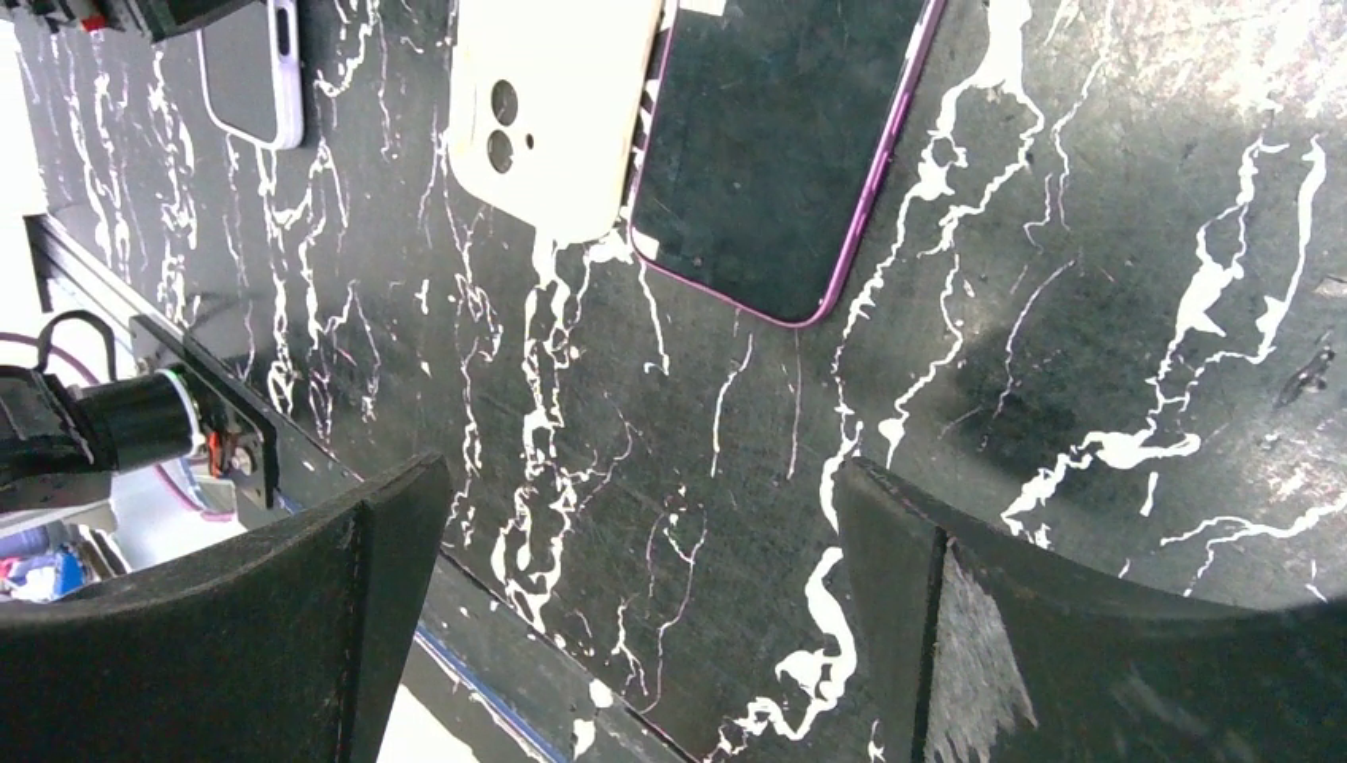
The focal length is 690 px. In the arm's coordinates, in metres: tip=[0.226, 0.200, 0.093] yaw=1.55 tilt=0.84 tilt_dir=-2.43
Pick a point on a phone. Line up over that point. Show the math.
Phone: at (788, 75)
Spot straight below the gripper: (801, 386)
Error right in the picture ≈ -0.004 m
Error up in the picture ≈ 0.087 m
Picture right, in the arm's axes = (cos(yaw), sin(yaw)) = (cos(1.55), sin(1.55)) = (0.021, 1.000)
Picture up, in the arm's axes = (-sin(yaw), cos(yaw)) = (-1.000, 0.021)
Move = error right × picture right + error up × picture up = -0.004 × (0.021, 1.000) + 0.087 × (-1.000, 0.021) = (-0.087, -0.002) m
Goal = tip + move = (0.226, 0.200) + (-0.087, -0.002) = (0.139, 0.198) m
Length of the move = √((-0.087)² + (-0.002)²) = 0.087 m
Lined up to begin with (within 0.02 m)? 0.087 ≥ 0.02, so no
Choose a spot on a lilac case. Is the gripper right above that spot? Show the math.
Lilac case: at (923, 30)
Spot straight below the gripper: (801, 386)
Error right in the picture ≈ 0.030 m
Error up in the picture ≈ 0.095 m
Picture right, in the arm's axes = (cos(yaw), sin(yaw)) = (cos(1.55), sin(1.55)) = (0.021, 1.000)
Picture up, in the arm's axes = (-sin(yaw), cos(yaw)) = (-1.000, 0.021)
Move = error right × picture right + error up × picture up = 0.030 × (0.021, 1.000) + 0.095 × (-1.000, 0.021) = (-0.094, 0.032) m
Goal = tip + move = (0.226, 0.200) + (-0.094, 0.032) = (0.132, 0.232) m
Length of the move = √((-0.094)² + 0.032²) = 0.099 m
Lined up (within 0.02 m)? 0.099 ≥ 0.02, so no
